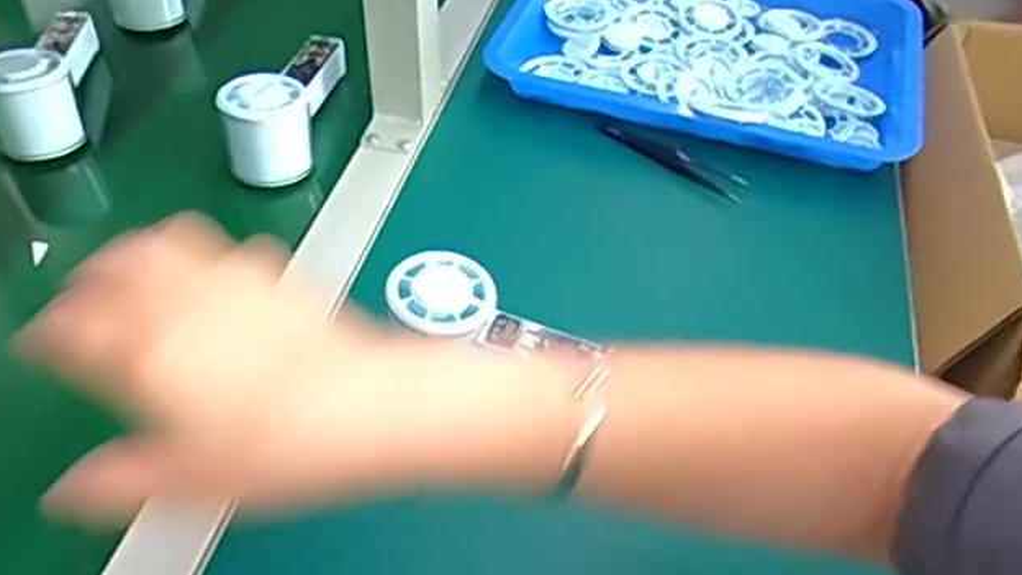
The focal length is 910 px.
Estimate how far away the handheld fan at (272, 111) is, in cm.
64.6
